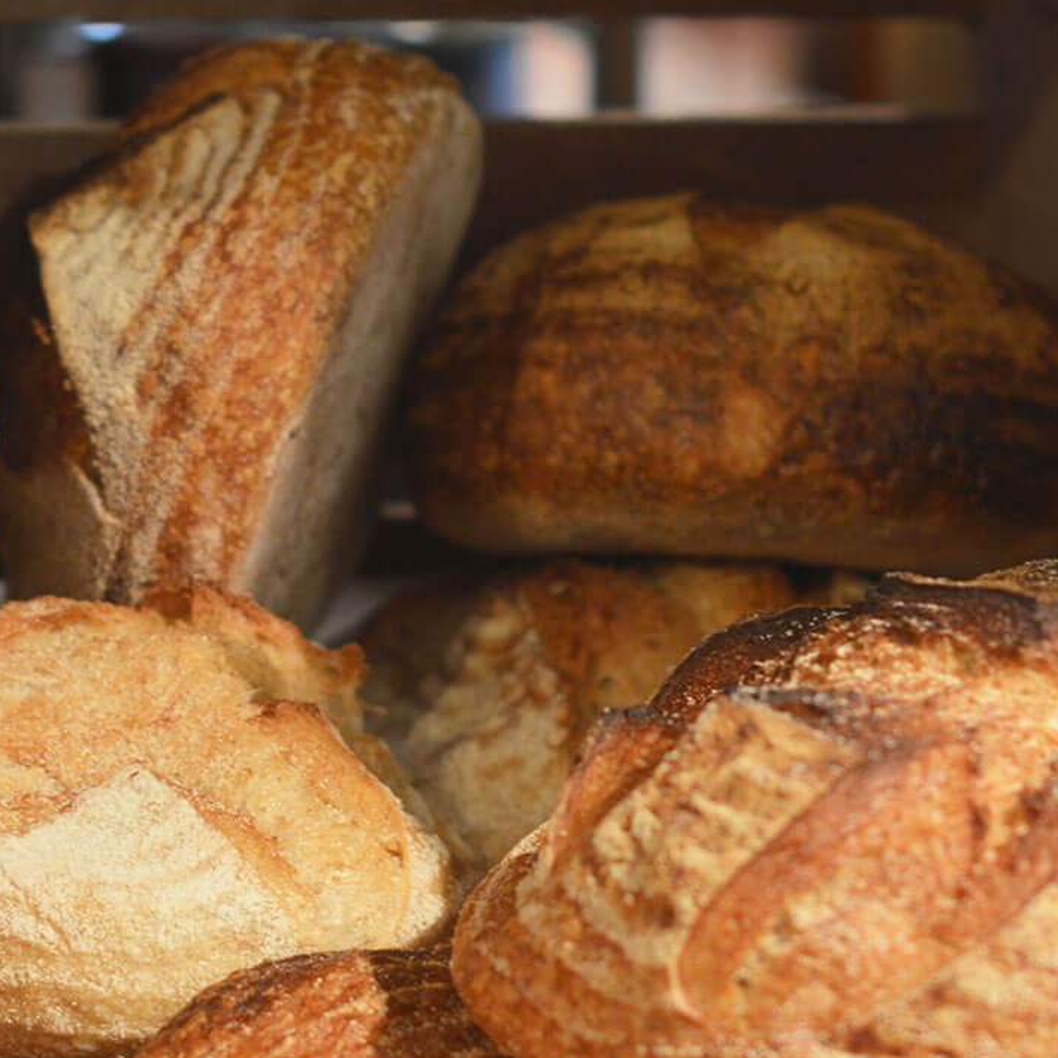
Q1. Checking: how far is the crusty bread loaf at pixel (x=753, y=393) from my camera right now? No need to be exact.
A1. Approximately 0.92 meters.

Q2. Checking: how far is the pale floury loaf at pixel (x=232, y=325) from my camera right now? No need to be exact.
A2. Approximately 0.87 meters.

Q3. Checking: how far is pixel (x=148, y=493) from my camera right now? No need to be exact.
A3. Approximately 0.88 meters.

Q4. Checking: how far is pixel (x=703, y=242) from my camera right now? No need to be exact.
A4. Approximately 0.95 meters.

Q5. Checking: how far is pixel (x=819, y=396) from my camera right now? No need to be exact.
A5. Approximately 0.92 meters.

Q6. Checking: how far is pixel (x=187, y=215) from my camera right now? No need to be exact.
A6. Approximately 0.88 meters.

